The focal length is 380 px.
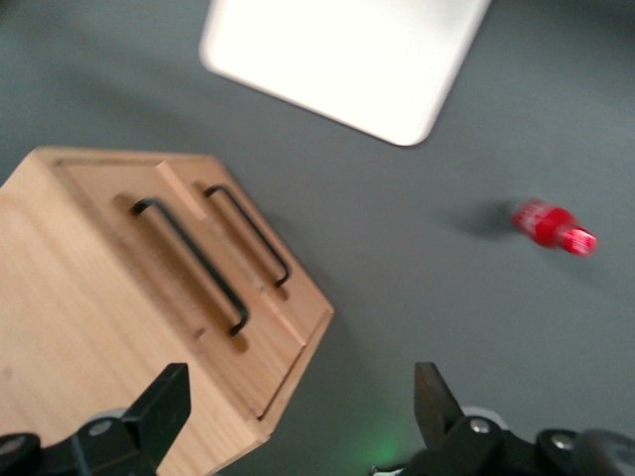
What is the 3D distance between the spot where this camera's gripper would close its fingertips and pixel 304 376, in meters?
0.575

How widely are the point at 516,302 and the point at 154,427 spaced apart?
0.590 meters

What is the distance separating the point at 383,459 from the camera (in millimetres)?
695

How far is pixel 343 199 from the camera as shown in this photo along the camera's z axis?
0.617 meters

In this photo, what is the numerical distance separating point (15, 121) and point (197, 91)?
0.380 metres

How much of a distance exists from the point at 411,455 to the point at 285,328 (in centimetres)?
39.8

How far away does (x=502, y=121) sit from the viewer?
0.537m

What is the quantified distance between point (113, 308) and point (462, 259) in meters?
0.477

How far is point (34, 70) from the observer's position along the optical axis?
680mm

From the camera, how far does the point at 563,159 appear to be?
1.737 ft

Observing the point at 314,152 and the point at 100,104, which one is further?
the point at 100,104

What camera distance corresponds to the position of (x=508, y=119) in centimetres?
53.5

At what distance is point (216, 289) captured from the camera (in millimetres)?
410

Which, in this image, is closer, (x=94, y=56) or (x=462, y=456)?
(x=462, y=456)

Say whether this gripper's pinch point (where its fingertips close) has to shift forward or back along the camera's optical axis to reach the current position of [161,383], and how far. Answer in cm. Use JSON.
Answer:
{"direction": "back", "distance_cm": 3.0}

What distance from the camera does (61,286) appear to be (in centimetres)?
34.1

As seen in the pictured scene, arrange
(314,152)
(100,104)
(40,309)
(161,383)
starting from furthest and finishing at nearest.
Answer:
(100,104) → (314,152) → (40,309) → (161,383)

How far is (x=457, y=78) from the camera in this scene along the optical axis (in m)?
0.540

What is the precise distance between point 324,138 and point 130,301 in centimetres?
38.7

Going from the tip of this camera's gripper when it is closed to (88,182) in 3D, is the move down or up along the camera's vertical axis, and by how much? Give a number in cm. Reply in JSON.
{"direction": "up", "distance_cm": 10.6}

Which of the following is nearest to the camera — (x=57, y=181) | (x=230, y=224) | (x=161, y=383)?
(x=161, y=383)

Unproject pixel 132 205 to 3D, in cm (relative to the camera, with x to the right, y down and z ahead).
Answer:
(-19.4, -3.4, 38.9)

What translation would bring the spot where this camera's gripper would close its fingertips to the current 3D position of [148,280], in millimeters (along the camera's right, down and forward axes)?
(-146, -16, 187)

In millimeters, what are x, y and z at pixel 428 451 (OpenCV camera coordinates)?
(23, 46, 81)

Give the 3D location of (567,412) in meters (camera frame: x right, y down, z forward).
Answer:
(0.392, 0.278, 0.606)

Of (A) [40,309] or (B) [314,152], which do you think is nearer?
(A) [40,309]

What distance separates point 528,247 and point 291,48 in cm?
46.5
